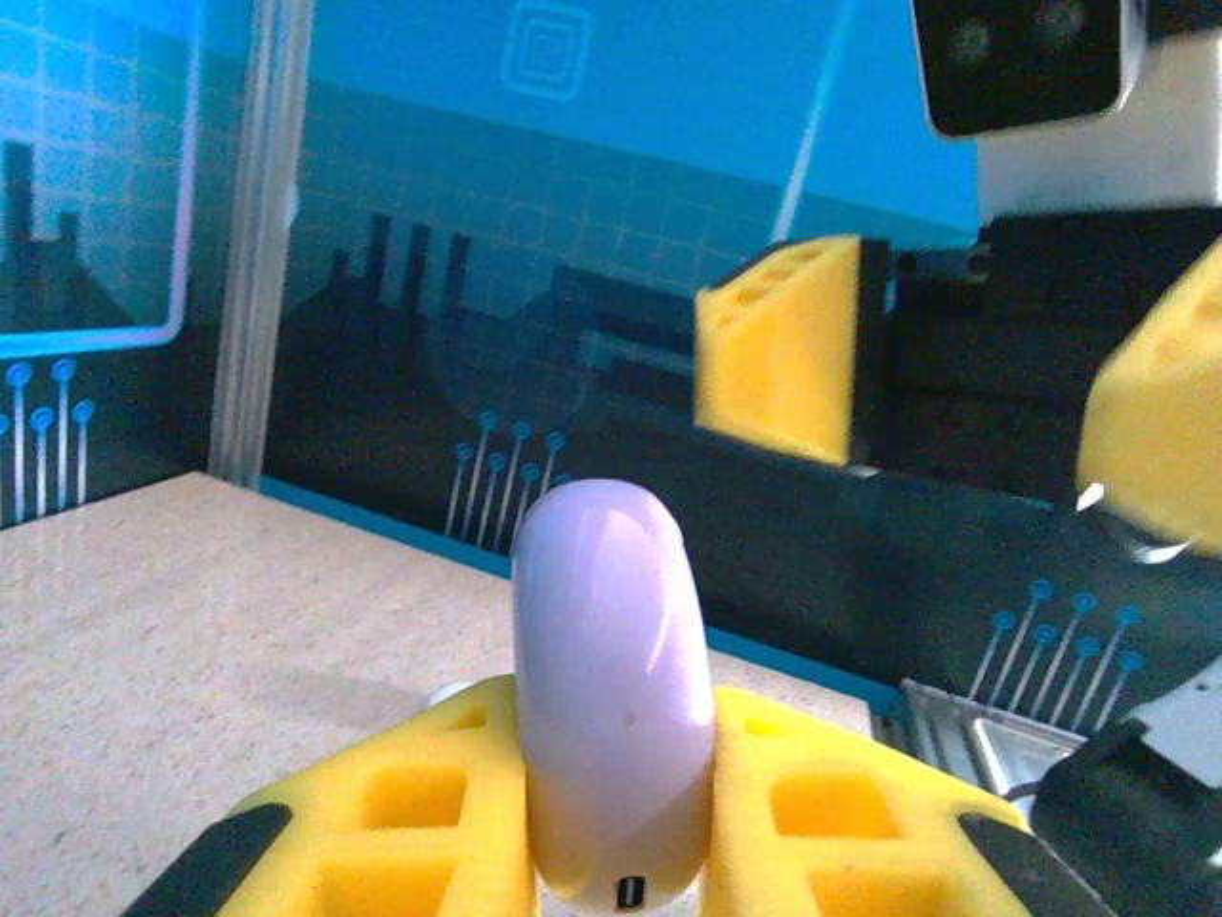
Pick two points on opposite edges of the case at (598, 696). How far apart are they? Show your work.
Physical size: about 1.9 cm
Endpoints: (518, 703), (712, 687)
Apparent size = sqrt((712 - 518)^2 + (703 - 687)^2) = 195 px
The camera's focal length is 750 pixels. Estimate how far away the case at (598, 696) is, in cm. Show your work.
Distance from the camera = focal length * physical size / apparent size = 750 * 1.9 / 195 = 7.3 cm
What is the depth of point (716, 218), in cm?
65.9
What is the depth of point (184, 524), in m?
0.66
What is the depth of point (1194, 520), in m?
0.10
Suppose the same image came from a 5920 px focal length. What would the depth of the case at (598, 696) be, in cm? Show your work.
Distance from the camera = focal length * physical size / apparent size = 5920 * 1.9 / 195 = 57.7 cm
